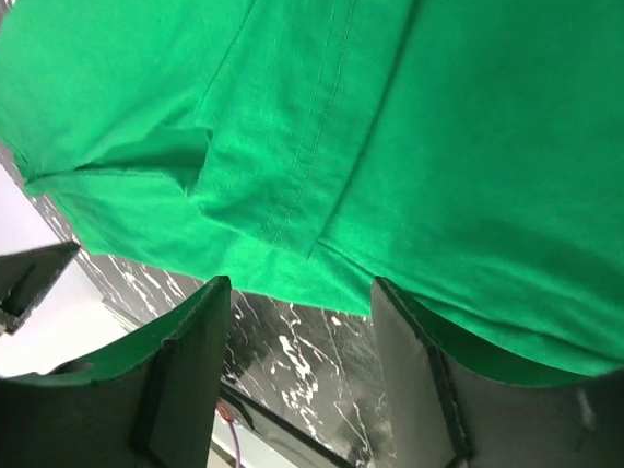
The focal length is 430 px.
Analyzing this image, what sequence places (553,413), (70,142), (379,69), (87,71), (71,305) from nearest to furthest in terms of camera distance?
1. (553,413)
2. (379,69)
3. (87,71)
4. (70,142)
5. (71,305)

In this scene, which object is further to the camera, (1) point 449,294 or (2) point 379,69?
(1) point 449,294

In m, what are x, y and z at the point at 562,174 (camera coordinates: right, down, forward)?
(0.067, -0.016, 0.115)

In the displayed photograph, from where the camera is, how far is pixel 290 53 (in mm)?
144

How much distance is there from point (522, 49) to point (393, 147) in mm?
49

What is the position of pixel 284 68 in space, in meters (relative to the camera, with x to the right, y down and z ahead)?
(-0.010, -0.058, 0.149)

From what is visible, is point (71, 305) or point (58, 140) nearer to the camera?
point (58, 140)

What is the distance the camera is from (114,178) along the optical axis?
0.323 m

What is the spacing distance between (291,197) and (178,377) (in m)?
0.105

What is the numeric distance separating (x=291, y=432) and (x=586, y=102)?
50.9 cm

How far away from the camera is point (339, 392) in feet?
1.104

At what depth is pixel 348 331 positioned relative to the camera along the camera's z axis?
0.861 feet

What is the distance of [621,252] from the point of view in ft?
0.387

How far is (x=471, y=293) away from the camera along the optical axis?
16.7cm

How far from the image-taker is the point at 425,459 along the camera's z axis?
0.269ft

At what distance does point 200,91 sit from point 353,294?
11.4 centimetres

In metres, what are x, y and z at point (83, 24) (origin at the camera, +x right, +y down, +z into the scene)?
(-0.119, -0.109, 0.217)

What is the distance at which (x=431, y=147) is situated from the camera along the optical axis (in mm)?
135

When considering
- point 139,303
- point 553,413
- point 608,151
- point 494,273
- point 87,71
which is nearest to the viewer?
point 553,413

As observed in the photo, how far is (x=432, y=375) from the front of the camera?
0.077 m

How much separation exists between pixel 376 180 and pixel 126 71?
14.9 centimetres

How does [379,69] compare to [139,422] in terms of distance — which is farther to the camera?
[379,69]

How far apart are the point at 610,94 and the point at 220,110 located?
0.140 m
